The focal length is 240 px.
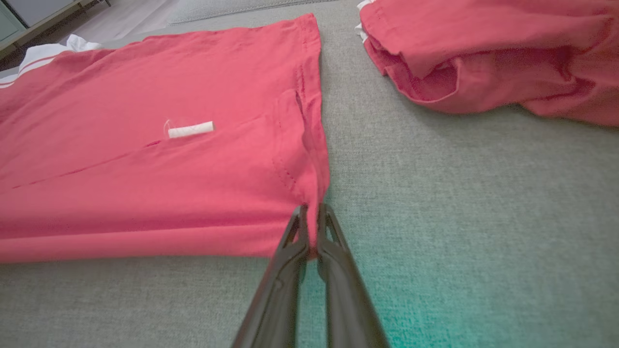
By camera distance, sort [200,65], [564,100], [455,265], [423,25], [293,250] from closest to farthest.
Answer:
1. [293,250]
2. [455,265]
3. [564,100]
4. [423,25]
5. [200,65]

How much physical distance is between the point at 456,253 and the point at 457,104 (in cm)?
7.9

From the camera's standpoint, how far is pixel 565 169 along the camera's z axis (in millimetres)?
120

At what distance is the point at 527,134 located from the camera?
0.133m

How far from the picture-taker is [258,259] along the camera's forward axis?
11.3cm

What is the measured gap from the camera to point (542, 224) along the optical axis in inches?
4.21

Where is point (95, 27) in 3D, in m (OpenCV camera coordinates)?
(-1.680, -1.301, 1.759)

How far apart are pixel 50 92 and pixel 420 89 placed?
0.317 m

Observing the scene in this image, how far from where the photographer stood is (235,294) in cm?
10.7

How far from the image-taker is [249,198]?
0.121 metres

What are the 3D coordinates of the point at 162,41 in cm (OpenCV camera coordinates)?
(-14.5, -14.9, 22.7)

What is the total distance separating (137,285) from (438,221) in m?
0.148

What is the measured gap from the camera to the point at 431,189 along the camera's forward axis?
0.121 meters

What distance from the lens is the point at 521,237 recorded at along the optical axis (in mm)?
105

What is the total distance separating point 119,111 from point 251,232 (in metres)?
0.160

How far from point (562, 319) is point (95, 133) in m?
0.284

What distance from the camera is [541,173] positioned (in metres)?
0.120

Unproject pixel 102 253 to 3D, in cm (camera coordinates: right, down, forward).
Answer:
(-10.4, 3.1, 11.6)

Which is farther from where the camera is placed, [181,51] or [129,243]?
[181,51]

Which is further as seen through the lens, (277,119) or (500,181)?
(277,119)

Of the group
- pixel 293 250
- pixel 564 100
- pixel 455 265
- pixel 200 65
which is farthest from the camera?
pixel 200 65

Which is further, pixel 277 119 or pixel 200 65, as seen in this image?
pixel 200 65

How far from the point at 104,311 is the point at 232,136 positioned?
11.1 cm
